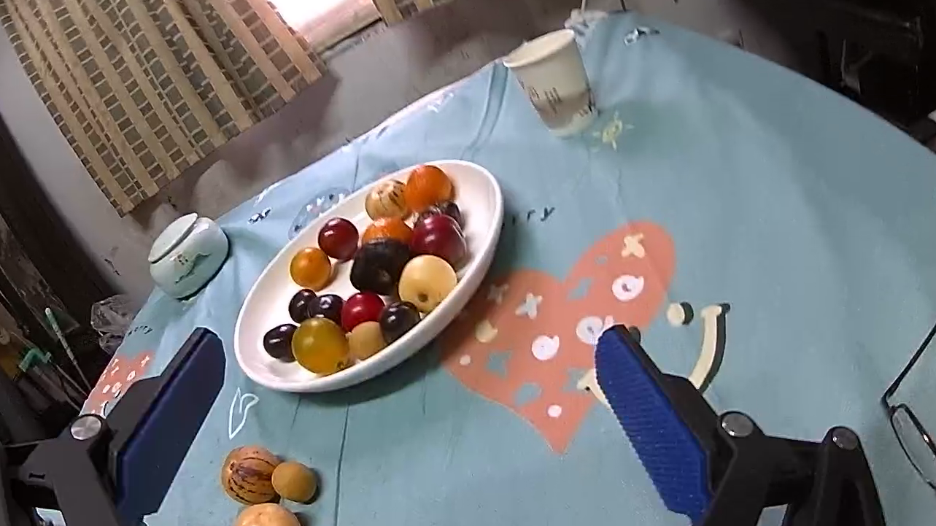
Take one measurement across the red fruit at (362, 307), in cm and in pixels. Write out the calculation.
Actual size ≈ 3.3 cm
Endpoints: (340, 317), (382, 300)
Size in the image = √((382 - 340)² + (317 - 300)²) = 45 px
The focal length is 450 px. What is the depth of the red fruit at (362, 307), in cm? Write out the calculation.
Distance from the camera = focal length × actual size / size in the image = 450 × 3.3 / 45 = 33.0 cm
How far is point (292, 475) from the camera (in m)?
0.22
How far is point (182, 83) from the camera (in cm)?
104.1
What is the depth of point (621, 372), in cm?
9.3
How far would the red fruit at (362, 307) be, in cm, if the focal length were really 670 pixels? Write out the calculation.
Distance from the camera = focal length × actual size / size in the image = 670 × 3.3 / 45 = 49.1 cm
